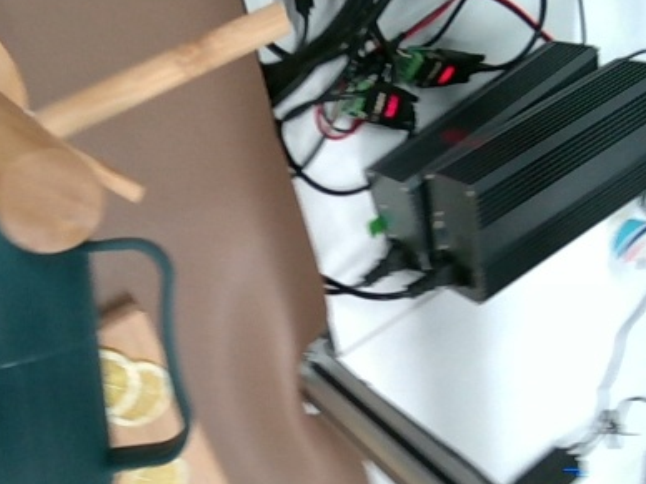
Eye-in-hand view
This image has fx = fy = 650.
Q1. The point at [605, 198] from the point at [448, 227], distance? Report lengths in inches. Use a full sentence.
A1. In the real scene, the point at [605, 198] and the point at [448, 227] are separated by 6.5 inches, point to point.

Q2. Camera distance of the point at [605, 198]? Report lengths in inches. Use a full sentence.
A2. The point at [605, 198] lies at roughly 24.0 inches from the camera.

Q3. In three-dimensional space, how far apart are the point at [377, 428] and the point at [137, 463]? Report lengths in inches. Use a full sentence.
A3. The point at [137, 463] lies at a distance from the point at [377, 428] of about 13.6 inches.

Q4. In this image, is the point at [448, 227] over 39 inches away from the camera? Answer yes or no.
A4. no

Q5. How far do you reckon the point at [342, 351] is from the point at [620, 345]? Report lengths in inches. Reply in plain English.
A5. Straight-line distance, the point at [342, 351] to the point at [620, 345]: 22.1 inches.

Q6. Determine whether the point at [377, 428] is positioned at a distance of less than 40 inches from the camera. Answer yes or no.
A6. yes

